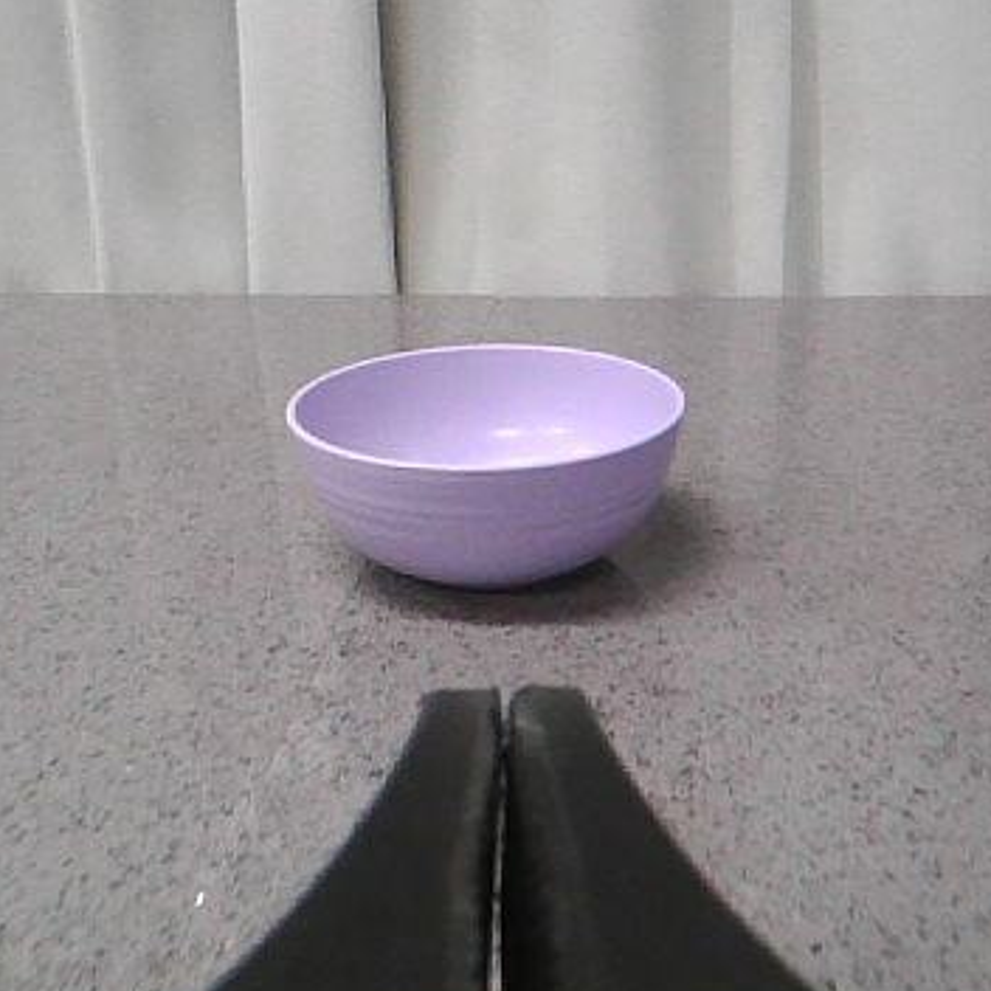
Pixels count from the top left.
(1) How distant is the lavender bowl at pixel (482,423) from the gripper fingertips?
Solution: 0.403m
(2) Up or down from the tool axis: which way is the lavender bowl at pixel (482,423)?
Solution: down
